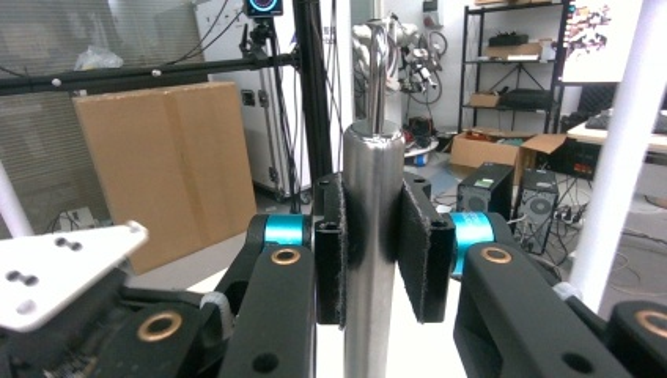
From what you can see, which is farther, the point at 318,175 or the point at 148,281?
the point at 148,281

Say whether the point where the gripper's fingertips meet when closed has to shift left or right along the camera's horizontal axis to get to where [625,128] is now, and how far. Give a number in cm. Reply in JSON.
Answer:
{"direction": "right", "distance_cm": 15.0}

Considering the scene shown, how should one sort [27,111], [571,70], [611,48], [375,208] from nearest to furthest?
[375,208], [611,48], [571,70], [27,111]

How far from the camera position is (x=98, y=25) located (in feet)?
7.151

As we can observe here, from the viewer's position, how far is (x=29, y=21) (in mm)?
1961

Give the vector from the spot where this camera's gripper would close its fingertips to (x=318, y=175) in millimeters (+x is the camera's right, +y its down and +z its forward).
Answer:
(-77, -63, 1434)

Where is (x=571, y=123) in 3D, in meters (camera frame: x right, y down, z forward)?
(1.817, -0.492, 2.589)

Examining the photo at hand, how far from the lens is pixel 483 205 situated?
1.634 metres

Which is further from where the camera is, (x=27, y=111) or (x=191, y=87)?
(x=27, y=111)

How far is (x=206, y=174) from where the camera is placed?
1.924 m

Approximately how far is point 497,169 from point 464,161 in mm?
831

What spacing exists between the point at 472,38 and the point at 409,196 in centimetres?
340.8

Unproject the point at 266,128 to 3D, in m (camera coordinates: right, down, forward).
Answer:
(-0.438, -0.392, 2.240)

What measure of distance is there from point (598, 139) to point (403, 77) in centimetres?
190.6

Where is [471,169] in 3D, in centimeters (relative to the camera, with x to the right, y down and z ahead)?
(105.4, -14.5, 261.8)

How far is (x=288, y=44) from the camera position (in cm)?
161.6

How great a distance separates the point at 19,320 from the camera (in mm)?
131

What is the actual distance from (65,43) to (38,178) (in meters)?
0.852

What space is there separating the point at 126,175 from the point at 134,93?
1.322 feet

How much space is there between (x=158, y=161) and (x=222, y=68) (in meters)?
0.810

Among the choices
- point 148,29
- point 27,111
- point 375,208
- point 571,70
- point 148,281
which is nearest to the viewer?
point 375,208

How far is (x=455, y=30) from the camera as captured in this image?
9.975 ft

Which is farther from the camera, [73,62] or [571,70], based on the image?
[73,62]

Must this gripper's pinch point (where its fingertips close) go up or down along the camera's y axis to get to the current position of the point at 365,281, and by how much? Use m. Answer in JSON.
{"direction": "down", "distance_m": 0.021}

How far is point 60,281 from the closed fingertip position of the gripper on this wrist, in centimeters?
13.4

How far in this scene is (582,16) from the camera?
4.606 ft

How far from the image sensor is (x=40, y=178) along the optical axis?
210.9 centimetres
